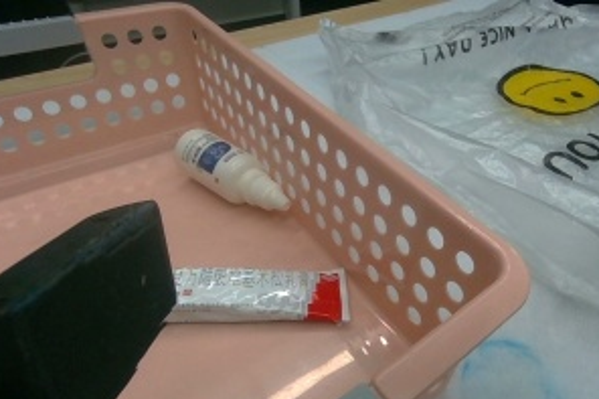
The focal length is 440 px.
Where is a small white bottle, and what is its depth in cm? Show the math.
Pixel: (217, 165)
Opposite edges: (221, 193), (246, 154)
Size in the image = √((246 - 221)² + (193 - 154)²) = 46 px
Actual size ≈ 2.7 cm
Distance from the camera = focal length · actual size / size in the image = 440 · 2.7 / 46 = 25.8 cm
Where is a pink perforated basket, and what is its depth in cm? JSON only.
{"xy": [57, 152], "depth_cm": 28.3}
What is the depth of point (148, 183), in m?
0.280
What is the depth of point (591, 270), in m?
0.244
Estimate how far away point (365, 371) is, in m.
0.195
